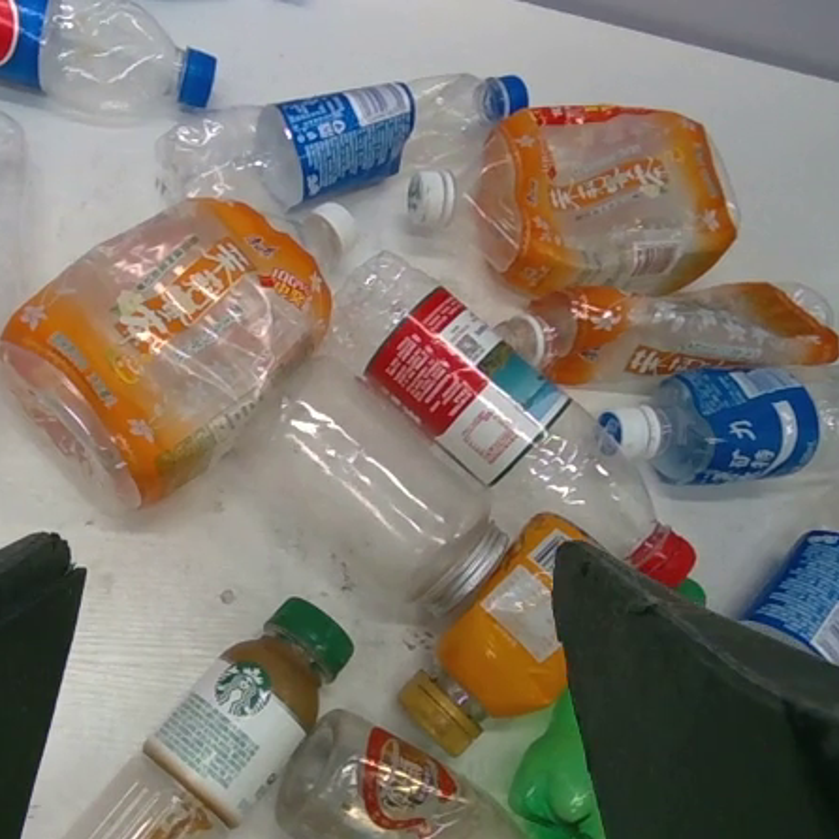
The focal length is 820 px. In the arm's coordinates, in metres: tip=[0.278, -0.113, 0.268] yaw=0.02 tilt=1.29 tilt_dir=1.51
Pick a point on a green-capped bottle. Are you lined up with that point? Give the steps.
Green-capped bottle: pixel (251, 706)
Going straight down, the gripper lands at: (202, 690)
Offset right in the image ≈ 0.020 m
Offset up in the image ≈ -0.006 m
Image right, in the arm's axes = (cos(yaw), sin(yaw)) = (cos(0.02), sin(0.02)) = (1.000, 0.020)
Image up, in the arm's axes = (-sin(yaw), cos(yaw)) = (-0.020, 1.000)
Move = offset right * image right + offset up * image up = 0.020 * (1.000, 0.020) + (-0.006) * (-0.020, 1.000) = (0.020, -0.006) m
New position = tip + move = (0.278, -0.113) + (0.020, -0.006) = (0.298, -0.119) m
Length of the move = sqrt(0.020^2 + (-0.006)^2) = 0.021 m
Lined up (within 0.02 m)? 0.021 >= 0.02, so no
